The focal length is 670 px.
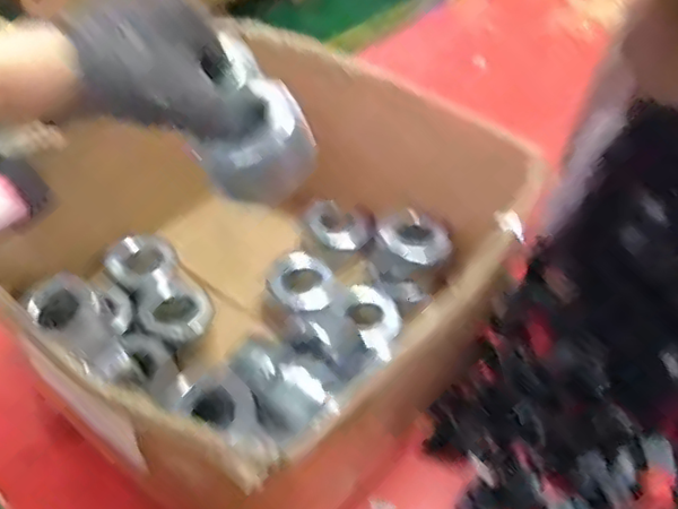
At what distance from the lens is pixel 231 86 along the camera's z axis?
14.18 inches

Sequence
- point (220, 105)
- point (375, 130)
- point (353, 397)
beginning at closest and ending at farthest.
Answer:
point (220, 105) → point (353, 397) → point (375, 130)

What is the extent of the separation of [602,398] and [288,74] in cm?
37.3

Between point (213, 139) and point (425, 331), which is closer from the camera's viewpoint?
point (213, 139)

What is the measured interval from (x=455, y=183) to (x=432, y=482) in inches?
10.05

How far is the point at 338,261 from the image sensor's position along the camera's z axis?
630 millimetres

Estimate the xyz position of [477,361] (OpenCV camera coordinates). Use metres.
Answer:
(0.112, 0.087, 0.552)

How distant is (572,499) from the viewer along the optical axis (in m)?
0.489

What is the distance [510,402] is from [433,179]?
8.05 inches

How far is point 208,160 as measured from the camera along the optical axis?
14.50 inches

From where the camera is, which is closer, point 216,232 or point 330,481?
point 330,481

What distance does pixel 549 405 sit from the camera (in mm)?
531

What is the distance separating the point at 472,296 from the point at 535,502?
0.542 ft

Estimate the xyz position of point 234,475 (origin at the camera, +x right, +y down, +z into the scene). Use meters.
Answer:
(-0.052, 0.109, 0.325)

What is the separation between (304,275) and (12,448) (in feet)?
1.002

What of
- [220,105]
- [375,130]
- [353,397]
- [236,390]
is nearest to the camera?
[220,105]

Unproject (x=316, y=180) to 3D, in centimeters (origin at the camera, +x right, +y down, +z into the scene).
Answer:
(-2.2, -7.0, 63.9)

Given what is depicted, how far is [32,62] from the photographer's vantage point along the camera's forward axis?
0.296 metres

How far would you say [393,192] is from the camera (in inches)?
24.50

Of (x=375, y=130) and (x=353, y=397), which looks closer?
(x=353, y=397)

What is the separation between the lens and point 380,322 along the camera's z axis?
22.15 inches

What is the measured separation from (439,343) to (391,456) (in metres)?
0.101

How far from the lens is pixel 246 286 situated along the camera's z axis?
0.628 metres
